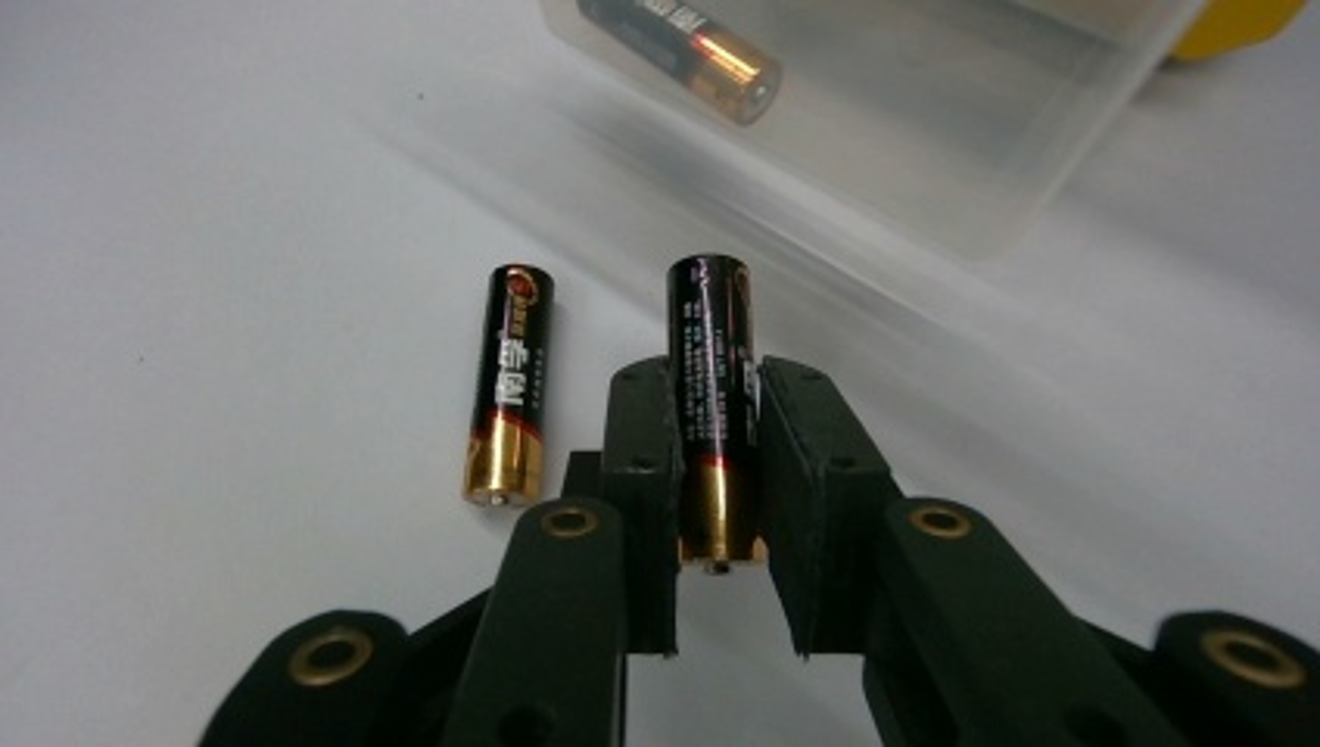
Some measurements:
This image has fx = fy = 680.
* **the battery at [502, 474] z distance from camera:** 13 cm
